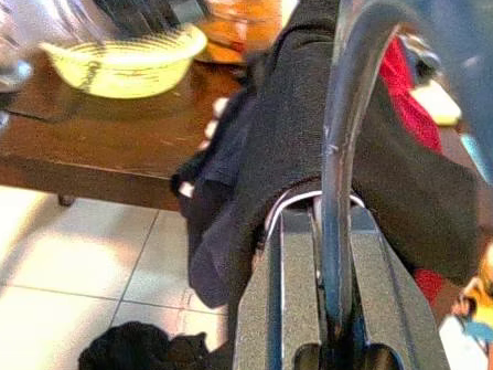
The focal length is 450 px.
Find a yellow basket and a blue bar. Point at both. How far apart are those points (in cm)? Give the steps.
Yellow basket: at (129, 63), depth ≈ 73.6 cm
Blue bar: at (339, 157), depth ≈ 6.8 cm
Difference in the image plane ≈ 28.5 cm
Depth difference = 73.6 - 6.8 = 66.8 cm
Distance = √(difference in the image plane² + depth difference²) = √(28.5² + 66.8²) = 72.6 cm
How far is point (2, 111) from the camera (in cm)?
32.0
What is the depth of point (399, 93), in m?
0.601
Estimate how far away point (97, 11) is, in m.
0.235
